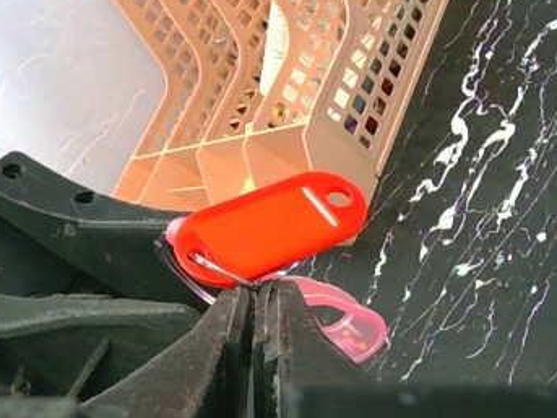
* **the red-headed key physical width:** 0.020 meters.
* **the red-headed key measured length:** 0.048 meters.
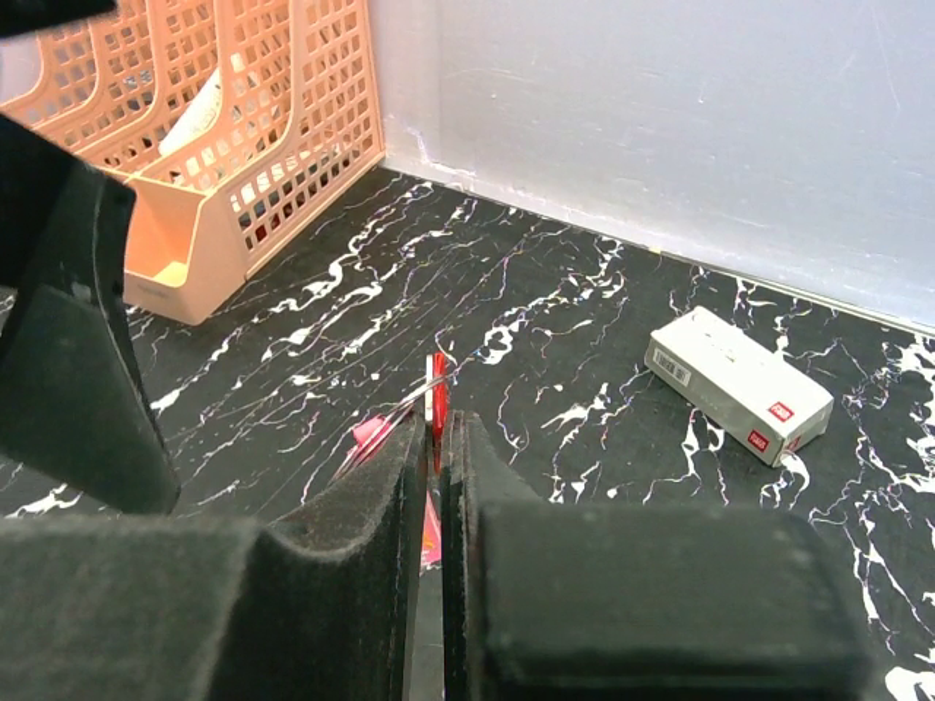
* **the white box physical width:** 0.059 meters.
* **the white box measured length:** 0.118 meters.
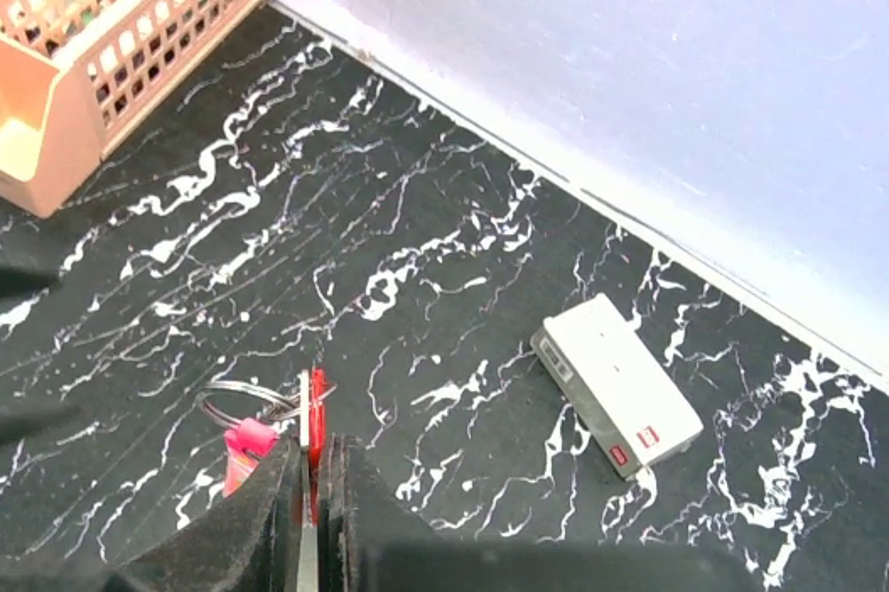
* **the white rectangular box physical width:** 0.061 meters.
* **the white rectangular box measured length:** 0.114 meters.
